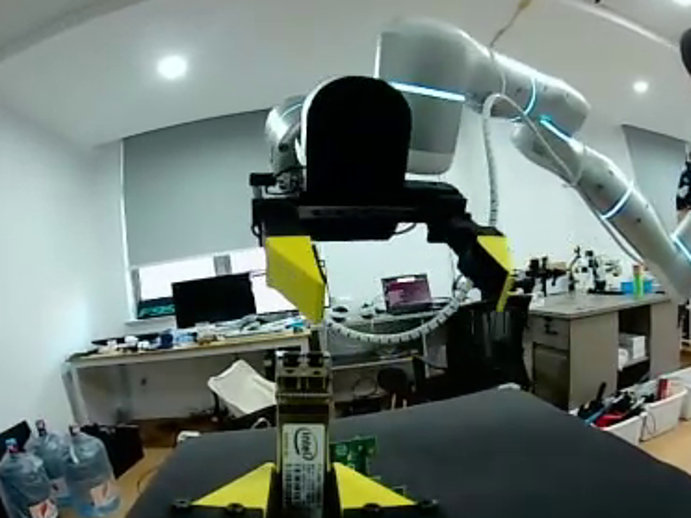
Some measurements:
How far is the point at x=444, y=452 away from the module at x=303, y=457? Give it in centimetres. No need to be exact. ~49 centimetres
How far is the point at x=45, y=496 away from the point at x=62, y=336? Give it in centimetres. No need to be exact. ~134 centimetres
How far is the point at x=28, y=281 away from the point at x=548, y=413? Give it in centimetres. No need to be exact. ~278 centimetres
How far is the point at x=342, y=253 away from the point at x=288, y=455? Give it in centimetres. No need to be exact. ~308 centimetres
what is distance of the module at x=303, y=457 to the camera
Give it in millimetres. ~98 millimetres
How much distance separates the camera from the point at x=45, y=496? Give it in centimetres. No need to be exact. ~118 centimetres
